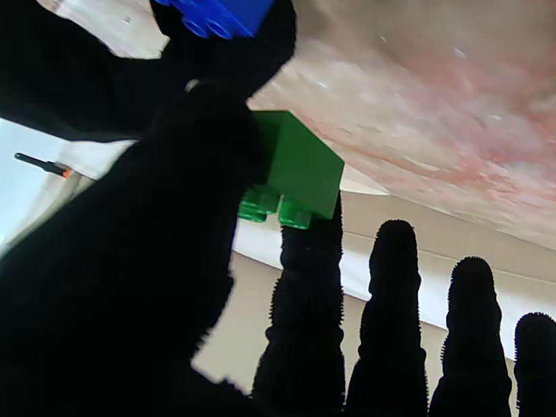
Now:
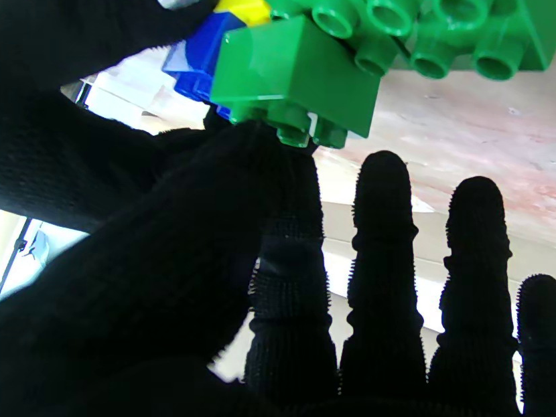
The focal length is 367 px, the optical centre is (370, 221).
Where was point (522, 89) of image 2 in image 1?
[465, 25]
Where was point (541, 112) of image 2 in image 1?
[482, 53]
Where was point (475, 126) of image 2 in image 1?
[426, 75]
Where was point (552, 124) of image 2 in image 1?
[491, 68]
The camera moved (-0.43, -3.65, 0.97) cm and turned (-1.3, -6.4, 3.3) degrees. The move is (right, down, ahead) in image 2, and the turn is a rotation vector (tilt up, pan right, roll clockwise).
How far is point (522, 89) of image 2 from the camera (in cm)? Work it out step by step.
Match in image 1: (465, 25)
Lens distortion: small
Corrected for the turn = (465, 25) rotated by (1.3, 6.4, -3.3) degrees = (499, 0)
Parallax in y = 0 - 89 = -89 px
Pixels from centre = 0 - 221 = -221 px
Depth = (focal length * move down - pixels from centre * move ahead) / parallax = (367 * (-3.65) - (-221) * 0.97) / (-89) = (-1339.55 - (-214.37)) / (-89) = -1125.18 / (-89) = 12.6 cm
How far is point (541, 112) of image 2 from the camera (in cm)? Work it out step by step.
Match in image 1: (482, 53)
Lens distortion: small
Corrected for the turn = (482, 53) rotated by (1.3, 6.4, -3.3) degrees = (519, 28)
Parallax in y = 28 - 112 = -84 px
Pixels from centre = 28 - 221 = -193 px
Depth = (focal length * move down - pixels from centre * move ahead) / parallax = (367 * (-3.65) - (-193) * 0.97) / (-84) = (-1339.55 - (-187.21)) / (-84) = -1152.34 / (-84) = 13.7 cm
